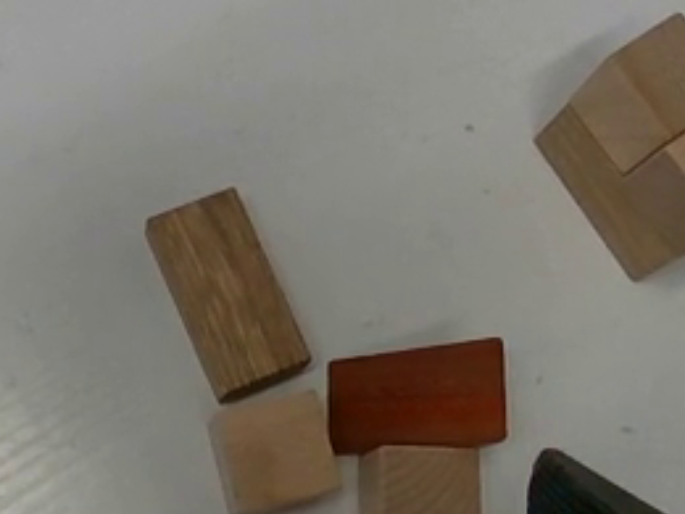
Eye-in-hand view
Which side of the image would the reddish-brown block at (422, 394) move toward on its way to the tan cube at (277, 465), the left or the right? Left
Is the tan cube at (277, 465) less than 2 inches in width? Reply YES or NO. YES
